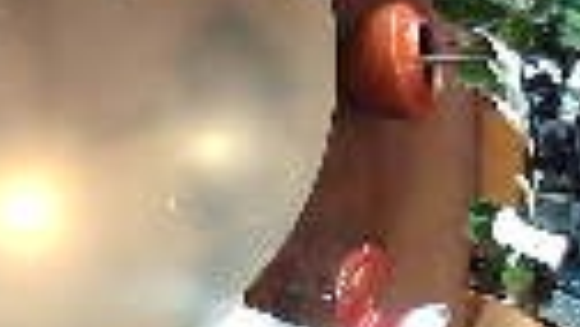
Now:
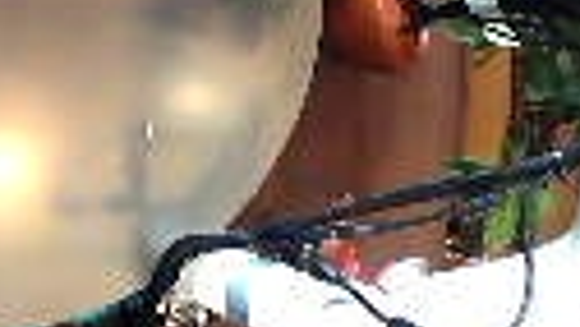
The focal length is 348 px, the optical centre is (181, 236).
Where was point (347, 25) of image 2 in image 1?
[361, 69]
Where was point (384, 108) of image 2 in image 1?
[400, 152]
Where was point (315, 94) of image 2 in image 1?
[331, 143]
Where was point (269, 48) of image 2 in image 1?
[287, 123]
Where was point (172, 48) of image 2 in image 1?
[196, 123]
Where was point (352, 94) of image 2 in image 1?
[367, 138]
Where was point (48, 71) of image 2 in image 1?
[82, 150]
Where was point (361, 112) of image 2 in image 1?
[377, 158]
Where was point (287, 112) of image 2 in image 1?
[305, 176]
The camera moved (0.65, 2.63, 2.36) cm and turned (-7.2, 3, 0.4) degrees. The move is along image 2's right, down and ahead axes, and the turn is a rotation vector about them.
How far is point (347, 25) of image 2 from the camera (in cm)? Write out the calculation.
In image 1: (361, 69)
Lens distortion: too large to triangulate
Estimated depth ≈ 151.6 cm
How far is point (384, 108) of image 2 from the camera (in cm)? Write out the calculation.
In image 1: (400, 152)
Lens distortion: too large to triangulate
Estimated depth ≈ 234.9 cm
